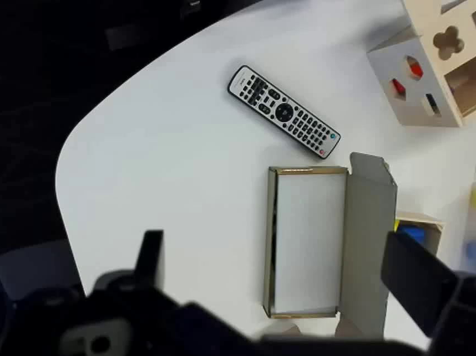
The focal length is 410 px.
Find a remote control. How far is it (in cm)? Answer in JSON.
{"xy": [251, 87], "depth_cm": 64.9}
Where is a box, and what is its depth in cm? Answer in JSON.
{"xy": [329, 204], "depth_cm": 67.0}
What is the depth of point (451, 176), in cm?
72.9
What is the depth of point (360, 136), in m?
0.70
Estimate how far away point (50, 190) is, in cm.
140.8
